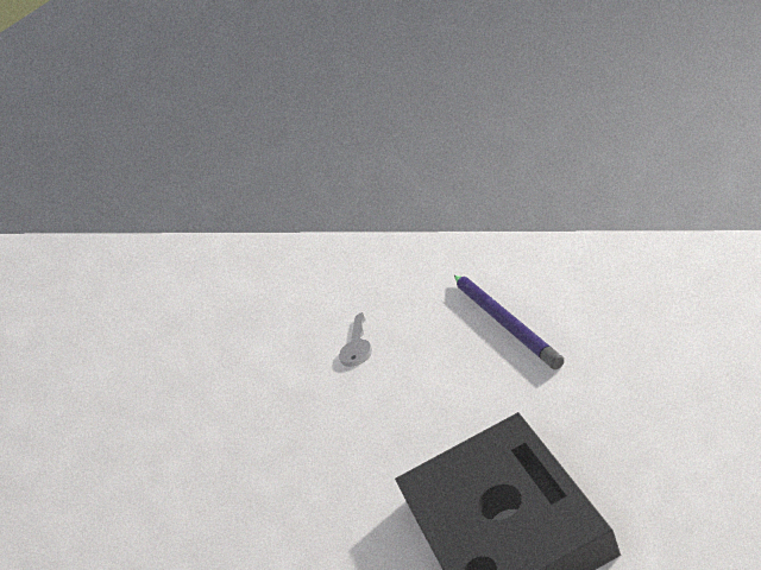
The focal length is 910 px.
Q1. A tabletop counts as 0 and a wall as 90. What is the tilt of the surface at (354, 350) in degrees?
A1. roughly 1°

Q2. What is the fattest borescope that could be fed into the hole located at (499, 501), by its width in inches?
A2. roughly 0.8 in

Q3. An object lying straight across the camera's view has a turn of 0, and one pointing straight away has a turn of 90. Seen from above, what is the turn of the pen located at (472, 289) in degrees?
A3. roughly 65°

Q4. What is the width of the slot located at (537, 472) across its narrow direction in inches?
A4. roughly 0.3 in

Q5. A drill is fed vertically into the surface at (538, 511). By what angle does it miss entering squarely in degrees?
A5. roughly 0°

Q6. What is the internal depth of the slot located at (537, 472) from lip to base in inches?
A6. roughly 0.5 in

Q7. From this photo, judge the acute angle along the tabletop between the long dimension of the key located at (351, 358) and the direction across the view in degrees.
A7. roughly 85°

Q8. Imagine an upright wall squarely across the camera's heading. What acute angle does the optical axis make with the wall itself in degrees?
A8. roughly 57°

